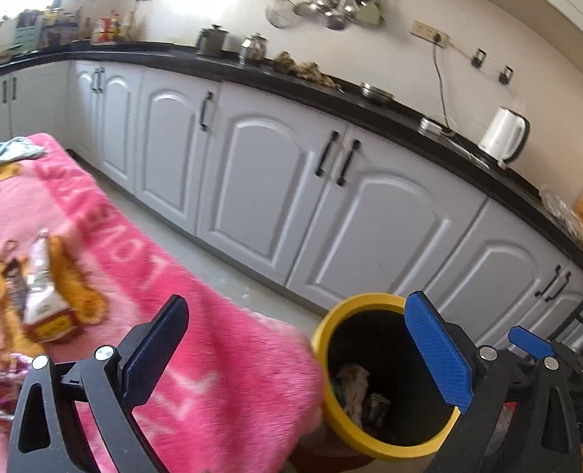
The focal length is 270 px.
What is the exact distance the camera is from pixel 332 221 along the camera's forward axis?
73.4 cm

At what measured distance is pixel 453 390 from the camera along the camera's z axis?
0.065 metres

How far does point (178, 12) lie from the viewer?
3.546 feet

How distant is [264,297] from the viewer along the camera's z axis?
98.2 cm

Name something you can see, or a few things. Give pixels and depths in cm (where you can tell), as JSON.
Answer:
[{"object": "white-and-orange wrapper", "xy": [42, 293]}, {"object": "white kettle", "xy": [505, 129], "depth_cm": 67.8}, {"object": "pink blanket", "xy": [216, 366], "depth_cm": 19.9}, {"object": "yellow-rimmed black bin", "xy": [363, 299], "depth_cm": 39.9}]

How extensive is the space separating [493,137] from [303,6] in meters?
0.995

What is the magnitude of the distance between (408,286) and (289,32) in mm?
1190

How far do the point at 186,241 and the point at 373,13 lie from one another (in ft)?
4.111

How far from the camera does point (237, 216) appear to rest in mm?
869

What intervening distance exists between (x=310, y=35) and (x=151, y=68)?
713mm

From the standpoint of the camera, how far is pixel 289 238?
0.823 m

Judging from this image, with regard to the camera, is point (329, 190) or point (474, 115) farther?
point (474, 115)

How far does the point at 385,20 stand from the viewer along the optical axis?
800 millimetres

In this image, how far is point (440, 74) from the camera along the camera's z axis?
827mm

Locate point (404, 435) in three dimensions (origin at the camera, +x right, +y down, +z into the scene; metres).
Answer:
(0.193, 0.349, 0.332)

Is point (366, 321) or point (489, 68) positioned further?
point (489, 68)

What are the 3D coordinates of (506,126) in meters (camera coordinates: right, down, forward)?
(0.792, -0.395, 0.671)

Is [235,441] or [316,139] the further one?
[316,139]
